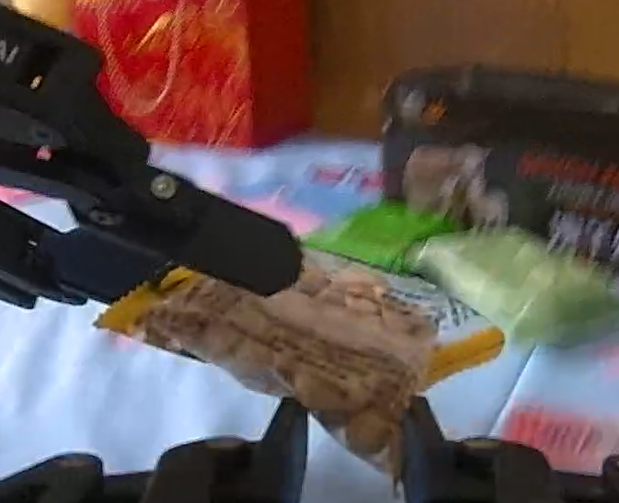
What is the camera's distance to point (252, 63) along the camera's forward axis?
52.7cm

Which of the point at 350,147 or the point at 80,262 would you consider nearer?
the point at 80,262

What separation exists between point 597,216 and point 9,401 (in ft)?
0.88

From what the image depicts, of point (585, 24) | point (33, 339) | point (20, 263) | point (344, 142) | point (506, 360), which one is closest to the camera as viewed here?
point (20, 263)

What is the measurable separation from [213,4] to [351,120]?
6.59 inches

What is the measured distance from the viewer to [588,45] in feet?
1.58

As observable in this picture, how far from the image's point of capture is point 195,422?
0.745 feet

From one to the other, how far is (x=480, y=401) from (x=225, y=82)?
0.39m

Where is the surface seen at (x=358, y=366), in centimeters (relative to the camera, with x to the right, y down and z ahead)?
(1.0, 2.5, 14.7)

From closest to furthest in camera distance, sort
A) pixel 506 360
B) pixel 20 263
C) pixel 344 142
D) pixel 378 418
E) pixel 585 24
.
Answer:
pixel 378 418 → pixel 20 263 → pixel 506 360 → pixel 585 24 → pixel 344 142

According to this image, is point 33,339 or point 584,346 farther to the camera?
point 33,339

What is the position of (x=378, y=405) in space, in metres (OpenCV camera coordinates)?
(0.014, 0.032, 0.141)

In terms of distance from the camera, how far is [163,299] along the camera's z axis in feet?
0.58

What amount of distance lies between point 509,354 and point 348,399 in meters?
0.13

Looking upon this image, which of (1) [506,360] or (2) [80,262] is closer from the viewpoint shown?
(2) [80,262]

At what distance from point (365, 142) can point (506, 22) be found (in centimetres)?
15.1

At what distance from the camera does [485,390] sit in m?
0.23

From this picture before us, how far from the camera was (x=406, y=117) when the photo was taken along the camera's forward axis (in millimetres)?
345

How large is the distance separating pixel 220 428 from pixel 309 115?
42.9 cm

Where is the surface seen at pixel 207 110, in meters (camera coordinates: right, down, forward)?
(-0.085, -0.117, 0.559)

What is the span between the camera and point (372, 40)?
575mm

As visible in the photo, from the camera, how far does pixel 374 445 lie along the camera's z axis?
0.14 meters

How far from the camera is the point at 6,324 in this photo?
295 millimetres
